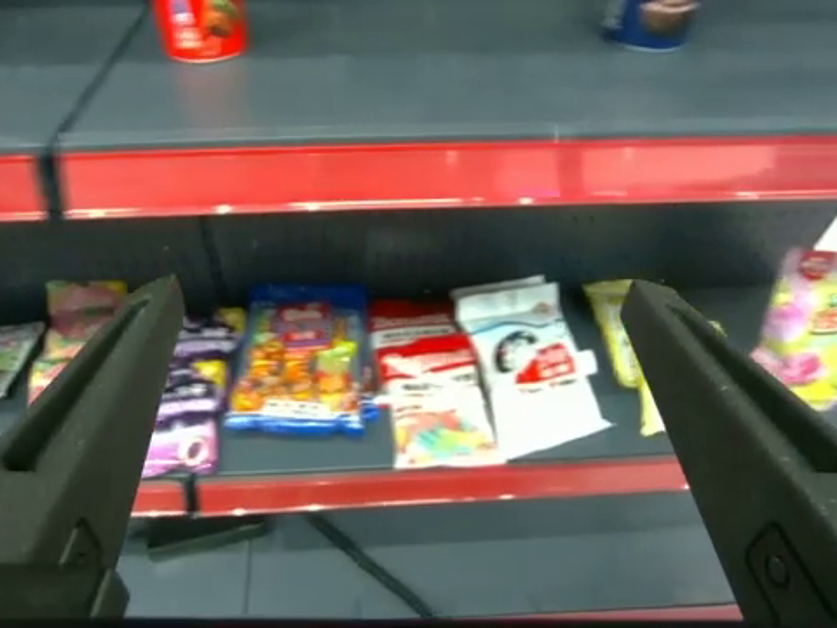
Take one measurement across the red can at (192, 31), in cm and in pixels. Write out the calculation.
Actual size ≈ 6.4 cm
Opposite edges: (161, 31), (244, 31)
Apparent size = 244 − 161 = 83 px
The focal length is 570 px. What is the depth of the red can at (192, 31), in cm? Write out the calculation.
Depth = focal length × actual size ÷ apparent size = 570 × 6.4 ÷ 83 = 44.0 cm
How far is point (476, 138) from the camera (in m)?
0.356
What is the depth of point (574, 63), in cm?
44.5
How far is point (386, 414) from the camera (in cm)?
69.6
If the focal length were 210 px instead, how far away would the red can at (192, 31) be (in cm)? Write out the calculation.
Depth = focal length × actual size ÷ apparent size = 210 × 6.4 ÷ 83 = 16.2 cm
